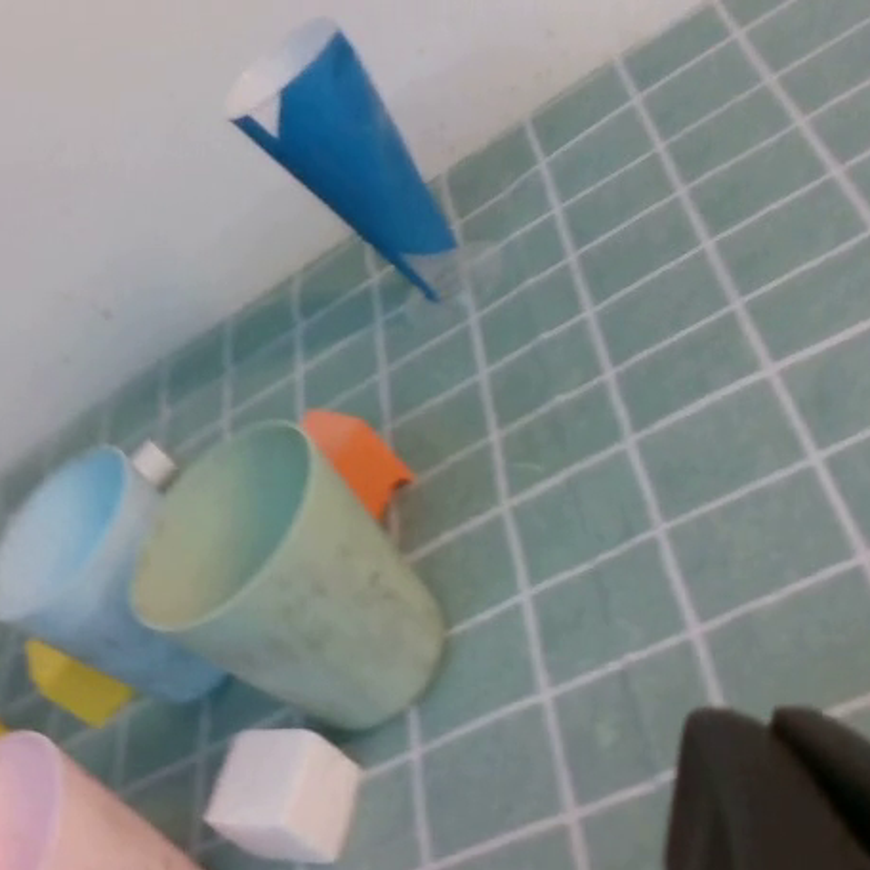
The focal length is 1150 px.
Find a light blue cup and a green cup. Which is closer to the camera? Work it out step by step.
Light blue cup: at (84, 590), depth ≈ 42.1 cm
Green cup: at (268, 571), depth ≈ 33.7 cm
Compare the depths: 33.7 < 42.1
Closer to the camera: green cup
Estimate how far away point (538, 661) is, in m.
0.370
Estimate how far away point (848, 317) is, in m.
0.377
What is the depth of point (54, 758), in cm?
35.7
